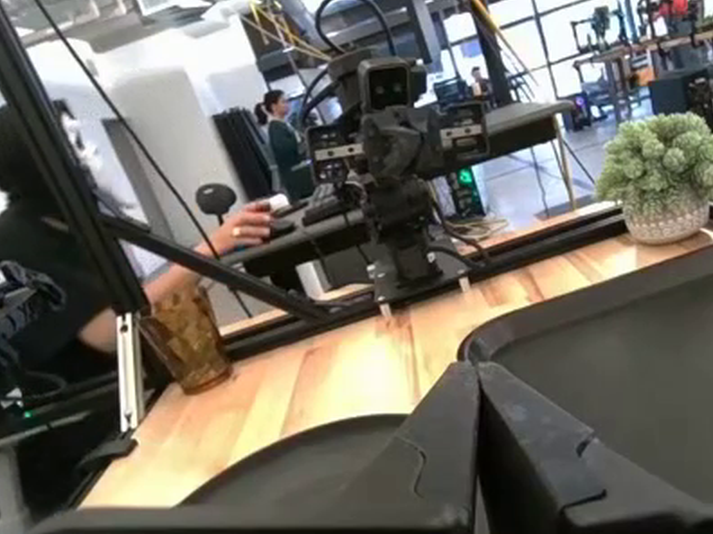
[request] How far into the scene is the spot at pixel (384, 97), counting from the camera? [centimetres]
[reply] roughly 60.4 cm
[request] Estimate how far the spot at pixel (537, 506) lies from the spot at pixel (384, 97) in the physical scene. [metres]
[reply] roughly 0.575 m
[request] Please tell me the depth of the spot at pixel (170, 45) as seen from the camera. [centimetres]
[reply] roughly 498.1 cm
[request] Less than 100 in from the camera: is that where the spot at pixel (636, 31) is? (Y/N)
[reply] N
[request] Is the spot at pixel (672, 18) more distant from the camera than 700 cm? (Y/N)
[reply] N
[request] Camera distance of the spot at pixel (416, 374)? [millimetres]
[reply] roughly 565 mm
